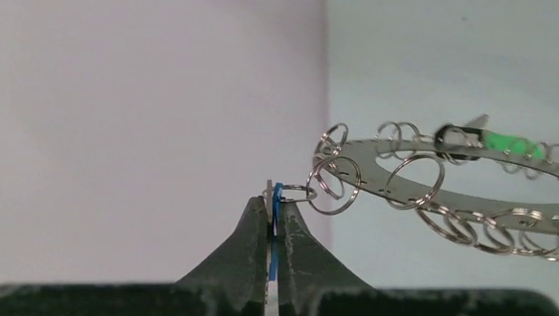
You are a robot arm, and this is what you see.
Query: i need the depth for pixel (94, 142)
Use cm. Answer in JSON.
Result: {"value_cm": 60.2}
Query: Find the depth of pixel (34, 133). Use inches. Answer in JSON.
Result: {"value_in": 22.2}
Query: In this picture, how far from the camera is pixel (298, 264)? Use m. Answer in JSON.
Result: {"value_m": 0.086}
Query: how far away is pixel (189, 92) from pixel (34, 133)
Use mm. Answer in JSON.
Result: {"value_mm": 215}
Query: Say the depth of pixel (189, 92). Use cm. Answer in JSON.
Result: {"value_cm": 63.8}
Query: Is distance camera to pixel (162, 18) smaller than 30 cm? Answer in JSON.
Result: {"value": false}
